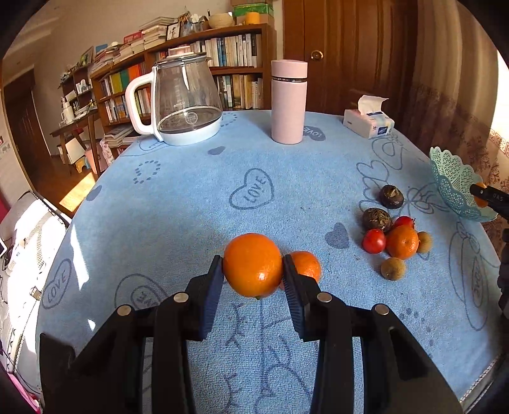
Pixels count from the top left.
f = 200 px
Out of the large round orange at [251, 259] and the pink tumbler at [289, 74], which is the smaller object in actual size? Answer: The large round orange.
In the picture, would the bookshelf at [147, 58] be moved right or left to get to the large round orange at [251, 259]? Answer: Right.
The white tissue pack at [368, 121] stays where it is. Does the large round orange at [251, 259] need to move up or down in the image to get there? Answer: Up.
